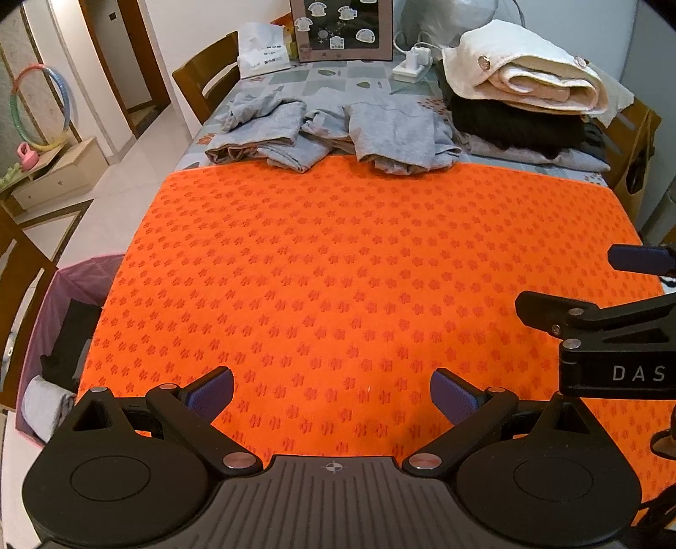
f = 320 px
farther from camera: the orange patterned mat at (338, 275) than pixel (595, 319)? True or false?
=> True.
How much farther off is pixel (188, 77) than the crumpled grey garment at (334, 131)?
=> 131 millimetres.
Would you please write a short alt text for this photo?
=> Robot gripper jaws face a table with an orange patterned covering and grey garments at the far end.
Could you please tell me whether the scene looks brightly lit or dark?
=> Brightly lit
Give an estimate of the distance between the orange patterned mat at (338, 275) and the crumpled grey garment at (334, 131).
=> 231 millimetres.
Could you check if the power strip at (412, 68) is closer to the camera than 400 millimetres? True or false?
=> False.
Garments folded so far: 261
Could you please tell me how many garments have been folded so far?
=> 261 garments
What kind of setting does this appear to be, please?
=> A room inside a home
